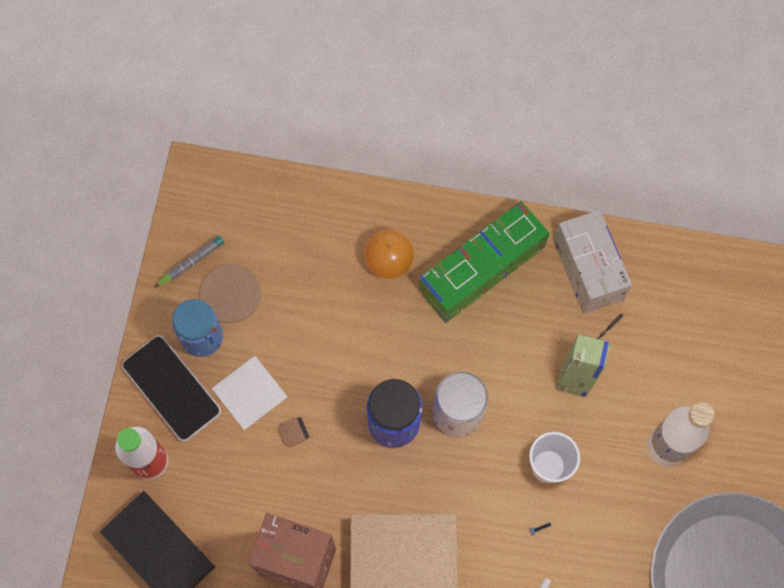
closest to lens, the box at 156,545 or the point at 246,83 ... The box at 156,545.
depth of the marker at 192,260 ... 2.04 meters.
the point at 654,443 observed depth ... 1.91 meters.
